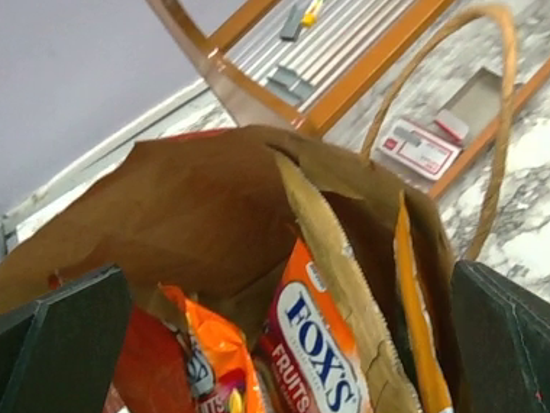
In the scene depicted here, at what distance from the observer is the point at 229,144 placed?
29.8 centimetres

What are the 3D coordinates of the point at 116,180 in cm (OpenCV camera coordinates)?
(-8.3, -1.4, 30.6)

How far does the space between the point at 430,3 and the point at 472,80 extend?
0.153 metres

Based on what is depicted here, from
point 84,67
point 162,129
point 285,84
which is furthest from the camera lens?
point 162,129

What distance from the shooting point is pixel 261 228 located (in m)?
0.433

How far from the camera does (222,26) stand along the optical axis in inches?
17.88

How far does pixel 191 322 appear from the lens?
0.321m

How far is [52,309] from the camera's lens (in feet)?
0.361

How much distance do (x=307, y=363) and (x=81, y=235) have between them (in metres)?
0.150

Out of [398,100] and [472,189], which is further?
[398,100]

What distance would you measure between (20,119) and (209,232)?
35.4 centimetres

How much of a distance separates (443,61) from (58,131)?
1.416 ft

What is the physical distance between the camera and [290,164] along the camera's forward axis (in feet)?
0.921

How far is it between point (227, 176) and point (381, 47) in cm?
14.7

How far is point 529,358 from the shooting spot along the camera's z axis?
0.093m

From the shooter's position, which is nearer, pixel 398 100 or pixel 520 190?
pixel 520 190

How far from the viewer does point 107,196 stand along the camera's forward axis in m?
0.310

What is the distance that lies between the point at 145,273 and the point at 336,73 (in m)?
0.189

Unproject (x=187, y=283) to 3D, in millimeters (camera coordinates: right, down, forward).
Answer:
(-64, 56, 422)

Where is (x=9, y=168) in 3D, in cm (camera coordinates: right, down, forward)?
(-30.5, -4.3, 67.4)

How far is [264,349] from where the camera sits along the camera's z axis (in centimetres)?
37.5

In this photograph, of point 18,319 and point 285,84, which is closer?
point 18,319

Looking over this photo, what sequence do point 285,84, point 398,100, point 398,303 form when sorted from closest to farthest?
point 398,303 < point 285,84 < point 398,100
